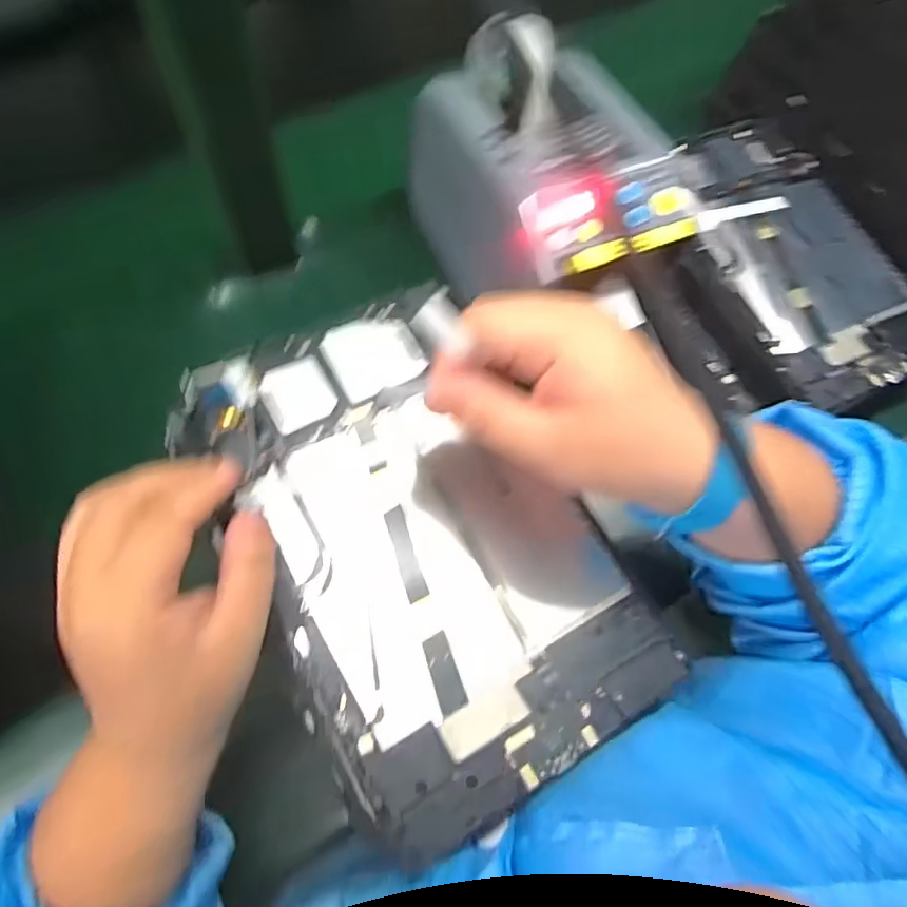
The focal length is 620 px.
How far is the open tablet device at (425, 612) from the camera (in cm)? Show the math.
Edges: (220, 359), (501, 821)
Actual span ≈ 25.0 cm
Span in the image = √((501 − 220)² + (821 − 359)²) = 541 px
Depth = focal length × actual span / span in the image = 620 × 25.0 / 541 = 28.7 cm
